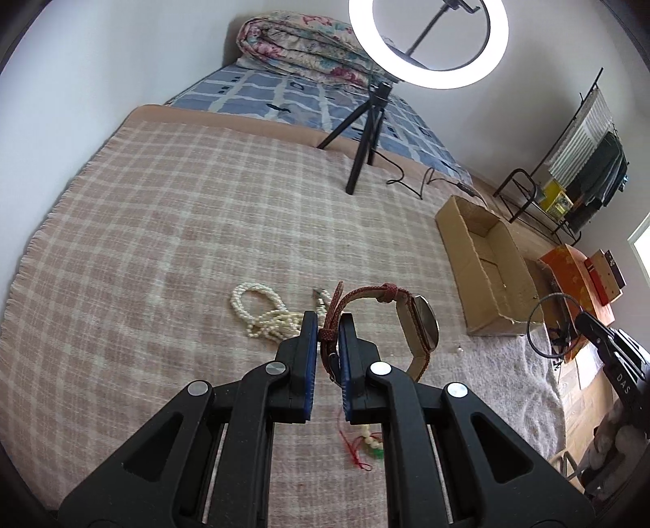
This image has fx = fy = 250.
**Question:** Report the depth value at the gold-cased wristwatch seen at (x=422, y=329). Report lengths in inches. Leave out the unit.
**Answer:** 4.4

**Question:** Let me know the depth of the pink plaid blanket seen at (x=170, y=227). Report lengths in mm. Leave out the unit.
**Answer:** 260

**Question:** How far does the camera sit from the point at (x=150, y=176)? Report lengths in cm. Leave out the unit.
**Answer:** 29.2

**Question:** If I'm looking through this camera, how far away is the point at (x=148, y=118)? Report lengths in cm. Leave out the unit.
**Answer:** 36.5

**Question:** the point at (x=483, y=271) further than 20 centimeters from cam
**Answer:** Yes.

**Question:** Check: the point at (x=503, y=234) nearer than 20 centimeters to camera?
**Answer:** No.

